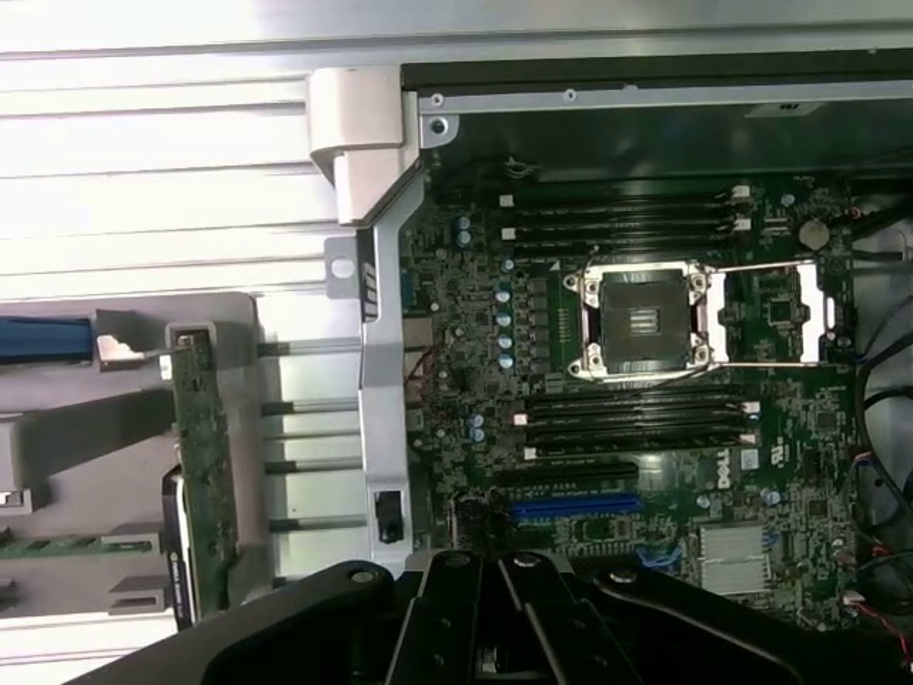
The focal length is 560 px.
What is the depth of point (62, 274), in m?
0.371
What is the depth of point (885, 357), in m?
0.343
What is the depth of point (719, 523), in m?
0.366
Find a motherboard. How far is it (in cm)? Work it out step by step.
Location: (629, 371)
Edges: (627, 183), (630, 554)
Apparent size = √((630 - 627)² + (554 - 183)²) = 371 px
Physical size ≈ 24.1 cm
Depth = focal length · physical size / apparent size = 560 · 24.1 / 371 = 36.4 cm
